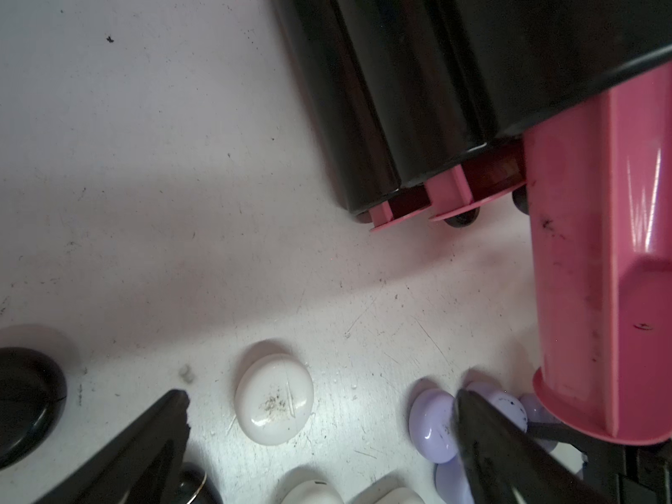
whether pixel (324, 103) is farther from the viewer than pixel (150, 428) Yes.
How distant is pixel (150, 428) from pixel (52, 312)? 4.7 in.
Pixel (344, 234) is how far from the camera? 9.0 in.
